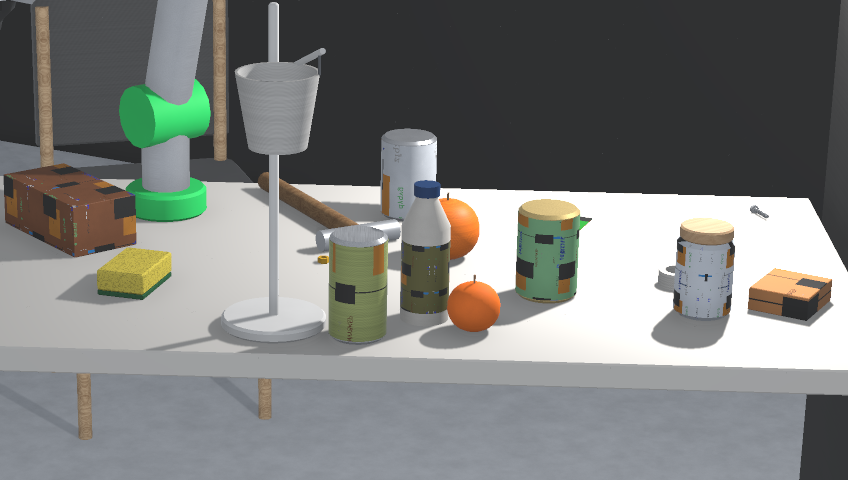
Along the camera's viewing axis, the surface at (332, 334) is 7.7 ft out.
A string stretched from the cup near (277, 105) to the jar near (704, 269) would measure 1.9 ft.
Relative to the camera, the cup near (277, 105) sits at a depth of 7.1 ft.
